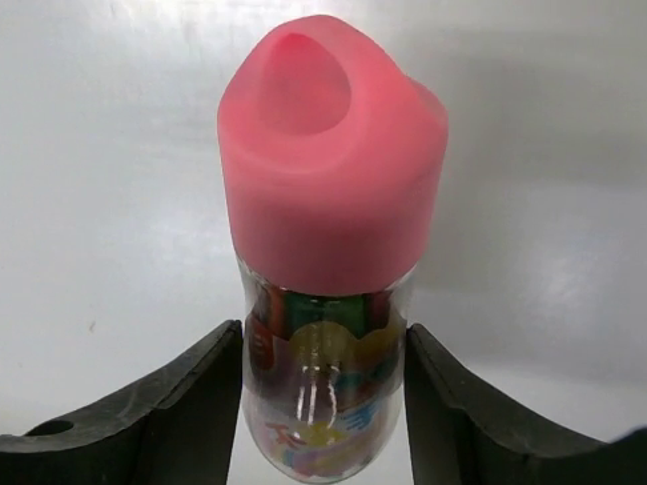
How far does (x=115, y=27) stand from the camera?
0.20 meters

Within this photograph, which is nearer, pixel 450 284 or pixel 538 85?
pixel 538 85

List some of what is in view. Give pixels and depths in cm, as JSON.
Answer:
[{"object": "stubby pink tube", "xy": [329, 285], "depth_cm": 11.2}]

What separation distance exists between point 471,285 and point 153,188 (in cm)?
13.9

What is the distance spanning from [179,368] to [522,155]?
142mm

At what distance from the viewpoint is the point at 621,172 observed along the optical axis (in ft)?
0.60

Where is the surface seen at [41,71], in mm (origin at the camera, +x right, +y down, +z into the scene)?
(-112, -68, 214)

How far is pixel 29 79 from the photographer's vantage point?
8.51 inches

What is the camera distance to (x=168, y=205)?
0.740 ft

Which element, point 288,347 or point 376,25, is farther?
point 376,25

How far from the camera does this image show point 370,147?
0.10 m

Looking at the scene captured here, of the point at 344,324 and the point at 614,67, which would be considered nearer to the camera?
the point at 344,324

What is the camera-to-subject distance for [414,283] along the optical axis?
21.4cm

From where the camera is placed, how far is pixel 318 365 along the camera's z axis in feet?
0.39

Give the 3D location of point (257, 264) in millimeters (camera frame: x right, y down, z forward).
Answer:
(-14, 5, 116)

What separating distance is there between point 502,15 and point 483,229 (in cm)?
7.6

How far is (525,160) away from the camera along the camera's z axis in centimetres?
18.9

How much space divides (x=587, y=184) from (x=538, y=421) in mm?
135
